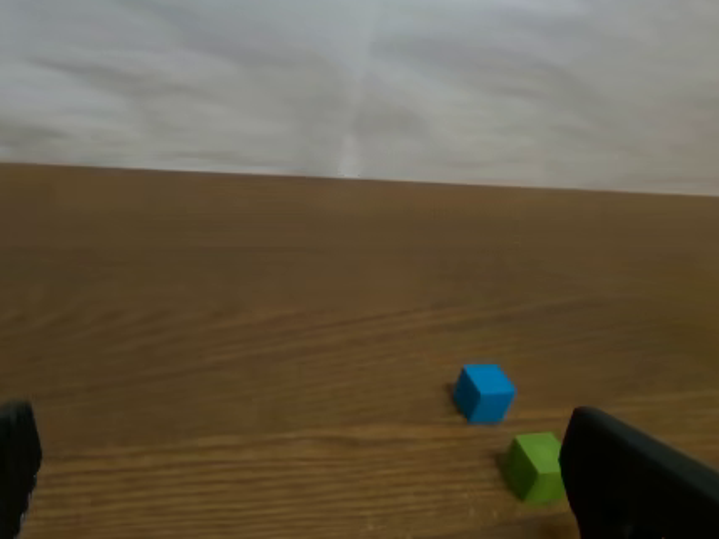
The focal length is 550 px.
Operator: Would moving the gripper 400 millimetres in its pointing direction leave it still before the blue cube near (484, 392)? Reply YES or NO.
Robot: NO
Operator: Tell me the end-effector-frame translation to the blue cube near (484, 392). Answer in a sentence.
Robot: Measured from the fingertips in the end effector's frame, the blue cube near (484, 392) lies 109 millimetres right, 168 millimetres down and 202 millimetres forward.
